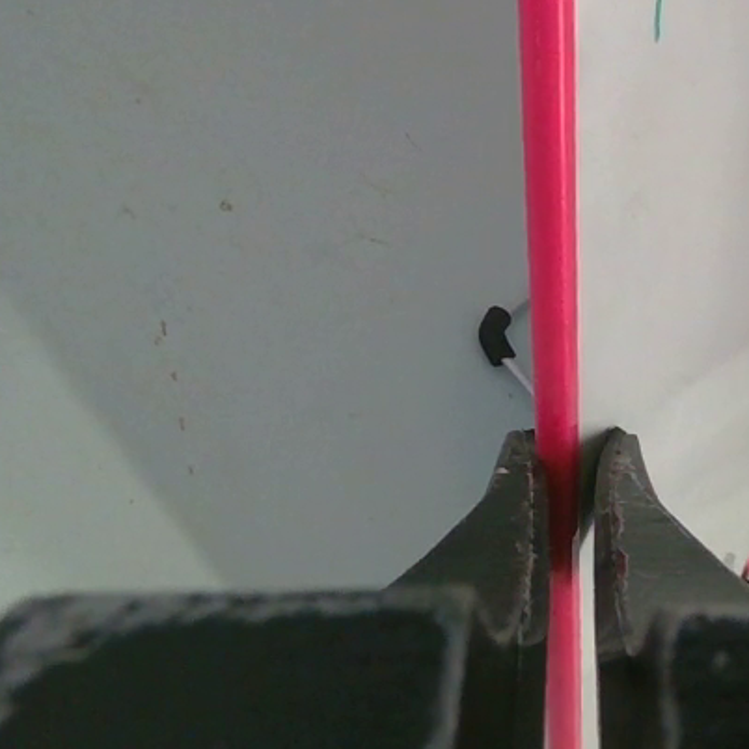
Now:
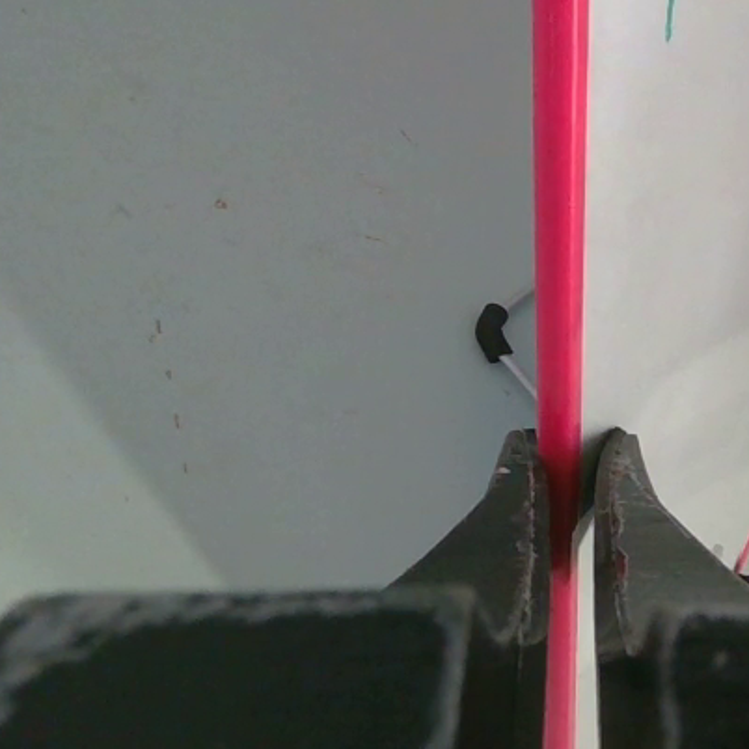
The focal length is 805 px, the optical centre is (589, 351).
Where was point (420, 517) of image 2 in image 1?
[423, 520]
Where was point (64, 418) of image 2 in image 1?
[68, 419]
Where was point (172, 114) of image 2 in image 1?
[177, 116]
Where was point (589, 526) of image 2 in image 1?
on the gripper
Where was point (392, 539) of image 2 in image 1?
[395, 542]
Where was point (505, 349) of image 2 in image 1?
[508, 352]
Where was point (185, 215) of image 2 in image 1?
[189, 216]
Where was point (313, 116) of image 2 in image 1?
[318, 118]
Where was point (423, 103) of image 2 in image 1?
[427, 106]
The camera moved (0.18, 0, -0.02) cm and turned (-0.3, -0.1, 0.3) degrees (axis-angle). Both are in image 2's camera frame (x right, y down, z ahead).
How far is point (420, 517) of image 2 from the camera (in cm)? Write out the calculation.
In image 1: (423, 520)
Lens distortion: small
Corrected for the turn = (423, 520) rotated by (0.3, 0.1, -0.3) degrees = (426, 516)
Shift in x = 426 − 420 = 6 px, too small to triangulate
Estimated depth ≈ 27.5 cm
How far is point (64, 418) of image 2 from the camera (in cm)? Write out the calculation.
In image 1: (68, 419)
Lens distortion: small
Corrected for the turn = (68, 419) rotated by (0.3, 0.1, -0.3) degrees = (71, 417)
Shift in x = 71 − 64 = 7 px, too small to triangulate
Estimated depth ≈ 21.5 cm
